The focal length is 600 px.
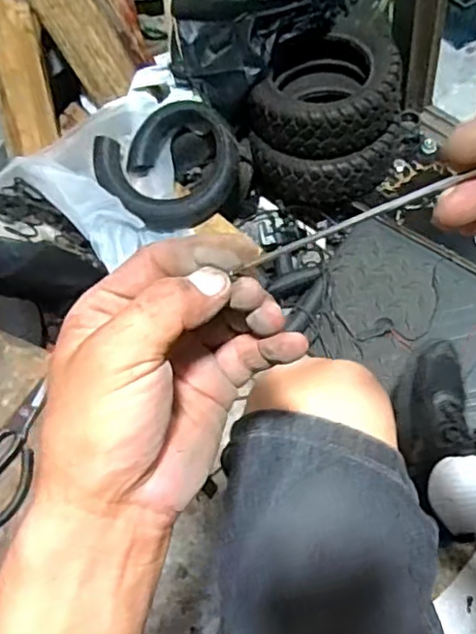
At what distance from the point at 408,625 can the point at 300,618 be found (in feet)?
0.275

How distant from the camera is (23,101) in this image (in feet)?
3.566

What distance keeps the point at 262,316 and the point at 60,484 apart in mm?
114

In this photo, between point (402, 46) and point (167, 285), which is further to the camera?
point (402, 46)

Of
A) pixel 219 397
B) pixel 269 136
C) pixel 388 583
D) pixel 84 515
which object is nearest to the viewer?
pixel 84 515

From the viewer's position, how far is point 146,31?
117.9 centimetres

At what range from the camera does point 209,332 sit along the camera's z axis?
1.025ft

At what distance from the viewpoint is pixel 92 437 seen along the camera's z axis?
24.3 cm

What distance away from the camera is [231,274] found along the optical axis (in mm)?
275

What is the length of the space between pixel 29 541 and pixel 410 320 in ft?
2.611

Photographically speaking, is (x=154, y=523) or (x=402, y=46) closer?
(x=154, y=523)

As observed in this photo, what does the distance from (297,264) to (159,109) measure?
34.0cm

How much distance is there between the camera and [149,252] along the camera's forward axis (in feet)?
0.946

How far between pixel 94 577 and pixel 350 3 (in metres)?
1.074

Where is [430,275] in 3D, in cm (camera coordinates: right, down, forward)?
(31.9, -6.5, 96.6)

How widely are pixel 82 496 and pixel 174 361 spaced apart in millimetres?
81

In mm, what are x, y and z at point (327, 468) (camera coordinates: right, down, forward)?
(60, 102, 383)

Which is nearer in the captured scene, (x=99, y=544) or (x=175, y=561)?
(x=99, y=544)

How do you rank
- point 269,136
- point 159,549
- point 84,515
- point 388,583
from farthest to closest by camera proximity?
point 269,136, point 388,583, point 159,549, point 84,515

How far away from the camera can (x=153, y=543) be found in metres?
0.272

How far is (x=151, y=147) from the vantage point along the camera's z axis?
1.060 meters

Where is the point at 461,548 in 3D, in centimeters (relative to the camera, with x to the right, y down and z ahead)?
(30.7, 31.8, 75.4)

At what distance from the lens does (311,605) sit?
1.229 ft
